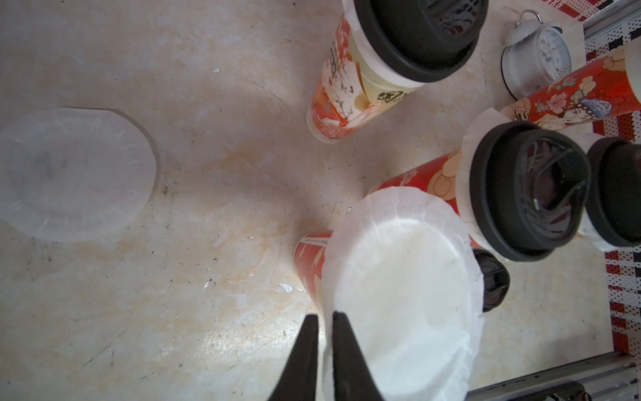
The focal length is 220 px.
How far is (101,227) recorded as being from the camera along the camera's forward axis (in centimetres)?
20.6

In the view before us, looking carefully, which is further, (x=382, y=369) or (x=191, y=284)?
(x=191, y=284)

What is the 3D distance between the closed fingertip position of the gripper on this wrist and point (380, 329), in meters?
0.033

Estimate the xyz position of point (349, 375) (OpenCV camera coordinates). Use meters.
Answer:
(0.007, 0.046, 0.063)

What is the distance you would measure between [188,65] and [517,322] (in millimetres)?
599

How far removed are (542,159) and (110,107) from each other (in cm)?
36.3

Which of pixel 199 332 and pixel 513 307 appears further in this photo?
pixel 513 307

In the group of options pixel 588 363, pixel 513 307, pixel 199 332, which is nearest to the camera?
pixel 199 332

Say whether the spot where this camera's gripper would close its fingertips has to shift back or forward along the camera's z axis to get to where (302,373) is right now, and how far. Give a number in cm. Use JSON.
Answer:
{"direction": "back", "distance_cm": 3.2}

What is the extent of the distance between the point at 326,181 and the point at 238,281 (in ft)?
0.488

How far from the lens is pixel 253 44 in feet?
0.905

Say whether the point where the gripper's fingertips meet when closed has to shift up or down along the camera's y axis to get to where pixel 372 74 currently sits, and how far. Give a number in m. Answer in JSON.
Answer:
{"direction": "up", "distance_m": 0.127}

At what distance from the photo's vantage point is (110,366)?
0.204 m

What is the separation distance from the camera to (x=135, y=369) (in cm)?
21.0

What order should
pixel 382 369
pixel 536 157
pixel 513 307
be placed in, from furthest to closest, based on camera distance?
pixel 513 307, pixel 536 157, pixel 382 369

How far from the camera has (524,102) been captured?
0.378 meters

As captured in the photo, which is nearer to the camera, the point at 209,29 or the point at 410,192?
the point at 410,192

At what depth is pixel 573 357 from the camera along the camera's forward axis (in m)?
0.422

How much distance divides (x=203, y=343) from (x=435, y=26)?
1.009 feet

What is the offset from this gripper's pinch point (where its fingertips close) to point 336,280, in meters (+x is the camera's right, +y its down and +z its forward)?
(0.005, -0.015, 0.009)

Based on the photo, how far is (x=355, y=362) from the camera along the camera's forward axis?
0.068 metres

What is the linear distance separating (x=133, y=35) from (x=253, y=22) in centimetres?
12.9

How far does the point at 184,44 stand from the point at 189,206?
169 millimetres

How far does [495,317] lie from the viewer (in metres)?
0.365

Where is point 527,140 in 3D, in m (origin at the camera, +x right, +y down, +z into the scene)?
(0.124, -0.033, 0.137)

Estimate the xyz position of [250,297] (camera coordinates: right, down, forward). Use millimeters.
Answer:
(-81, 102, 248)

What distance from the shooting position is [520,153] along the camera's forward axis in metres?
0.134
